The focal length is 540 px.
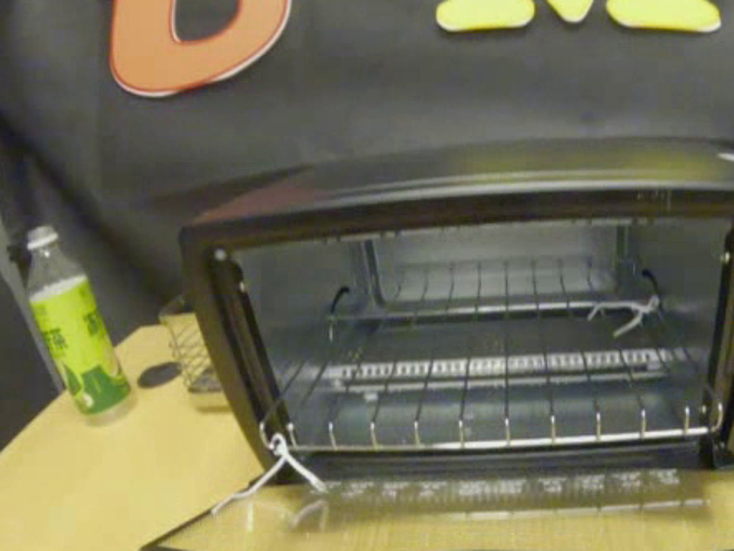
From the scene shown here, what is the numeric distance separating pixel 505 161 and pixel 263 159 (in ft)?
1.38

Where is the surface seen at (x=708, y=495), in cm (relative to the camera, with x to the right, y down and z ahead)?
(18.4, 13.5, 22.9)

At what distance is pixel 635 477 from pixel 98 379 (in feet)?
1.50

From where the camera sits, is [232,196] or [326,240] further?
[232,196]

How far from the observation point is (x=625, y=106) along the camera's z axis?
551 millimetres

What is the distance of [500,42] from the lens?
57.2cm

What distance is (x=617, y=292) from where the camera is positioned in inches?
16.54

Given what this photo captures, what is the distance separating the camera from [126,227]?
70.8 centimetres

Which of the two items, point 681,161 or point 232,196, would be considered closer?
point 681,161

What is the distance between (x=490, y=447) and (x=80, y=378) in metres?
0.38

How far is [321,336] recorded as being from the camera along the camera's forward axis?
1.226 feet

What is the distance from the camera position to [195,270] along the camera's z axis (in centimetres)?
25.7

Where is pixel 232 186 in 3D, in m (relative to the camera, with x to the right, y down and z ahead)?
(-0.173, -0.132, 0.662)

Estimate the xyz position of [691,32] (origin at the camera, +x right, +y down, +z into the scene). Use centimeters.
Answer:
(35.4, -37.1, 51.5)

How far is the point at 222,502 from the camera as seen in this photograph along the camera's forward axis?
320mm

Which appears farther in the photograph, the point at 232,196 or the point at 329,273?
the point at 232,196

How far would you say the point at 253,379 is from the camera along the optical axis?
282mm

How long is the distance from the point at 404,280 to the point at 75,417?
387 millimetres

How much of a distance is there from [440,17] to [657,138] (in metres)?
0.30

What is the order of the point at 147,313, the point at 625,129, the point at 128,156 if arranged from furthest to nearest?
the point at 147,313 → the point at 128,156 → the point at 625,129

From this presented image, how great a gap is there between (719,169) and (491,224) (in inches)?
5.11

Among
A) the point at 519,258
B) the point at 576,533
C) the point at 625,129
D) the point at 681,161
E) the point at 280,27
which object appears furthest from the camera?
the point at 280,27

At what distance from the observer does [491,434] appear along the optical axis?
29.1 centimetres
